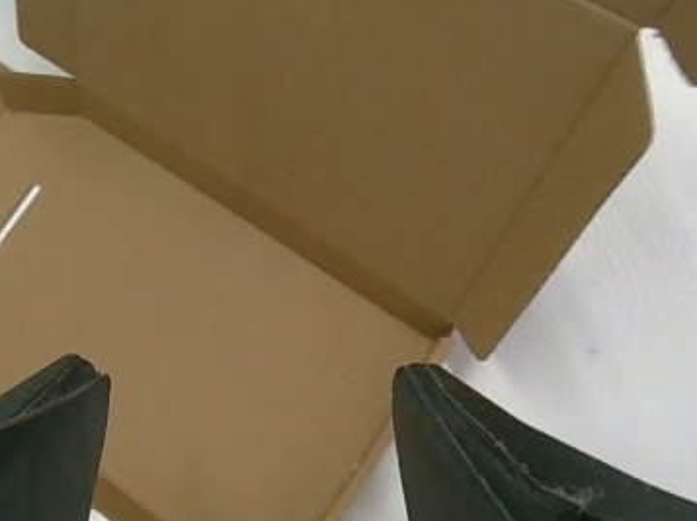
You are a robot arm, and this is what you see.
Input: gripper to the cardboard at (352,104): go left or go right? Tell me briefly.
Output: right
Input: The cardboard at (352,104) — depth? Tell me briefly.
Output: Estimated at 26.5 centimetres.
